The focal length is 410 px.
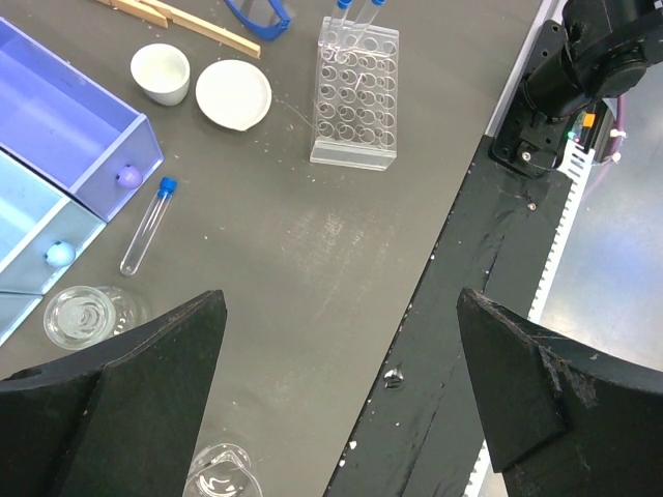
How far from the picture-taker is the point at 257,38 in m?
0.398

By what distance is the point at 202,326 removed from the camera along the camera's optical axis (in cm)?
12.7

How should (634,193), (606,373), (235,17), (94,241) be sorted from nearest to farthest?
(606,373), (94,241), (235,17), (634,193)

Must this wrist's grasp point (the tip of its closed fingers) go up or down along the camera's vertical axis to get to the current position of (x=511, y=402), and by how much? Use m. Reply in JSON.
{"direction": "down", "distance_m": 0.020}

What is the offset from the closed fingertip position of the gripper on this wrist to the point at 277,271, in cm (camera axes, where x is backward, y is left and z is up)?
(-21.3, 5.4, -0.1)

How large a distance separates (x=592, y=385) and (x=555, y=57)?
16.60 inches

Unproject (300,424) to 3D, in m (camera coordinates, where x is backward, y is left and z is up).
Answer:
(-0.343, 0.031, -0.149)

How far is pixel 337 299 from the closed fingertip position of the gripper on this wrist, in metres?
0.222

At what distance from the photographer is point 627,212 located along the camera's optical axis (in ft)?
1.486

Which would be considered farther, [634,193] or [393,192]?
[634,193]

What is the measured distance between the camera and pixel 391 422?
0.357 meters

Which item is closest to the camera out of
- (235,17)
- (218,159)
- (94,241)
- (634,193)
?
(94,241)

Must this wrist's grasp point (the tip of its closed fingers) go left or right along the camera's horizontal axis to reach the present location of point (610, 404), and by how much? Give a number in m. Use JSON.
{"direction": "right", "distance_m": 0.043}

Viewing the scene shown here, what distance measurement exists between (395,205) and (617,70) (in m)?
0.214

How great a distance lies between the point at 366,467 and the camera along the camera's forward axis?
0.346 metres

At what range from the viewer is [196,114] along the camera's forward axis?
1.220ft

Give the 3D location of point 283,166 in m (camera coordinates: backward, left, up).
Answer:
(-0.381, 0.050, 0.078)

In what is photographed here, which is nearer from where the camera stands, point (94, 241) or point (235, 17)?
point (94, 241)

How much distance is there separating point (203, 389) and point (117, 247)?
25.8 centimetres

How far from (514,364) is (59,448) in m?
0.096

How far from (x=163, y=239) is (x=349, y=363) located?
195 mm

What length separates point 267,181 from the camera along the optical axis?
0.375m

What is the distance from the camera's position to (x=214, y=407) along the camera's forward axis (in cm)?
33.2

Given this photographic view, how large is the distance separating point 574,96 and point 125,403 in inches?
17.81

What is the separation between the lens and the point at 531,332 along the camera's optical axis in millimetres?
99

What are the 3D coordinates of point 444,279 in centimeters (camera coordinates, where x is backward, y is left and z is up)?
(-39.3, -10.5, -2.9)

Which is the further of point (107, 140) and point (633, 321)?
point (633, 321)
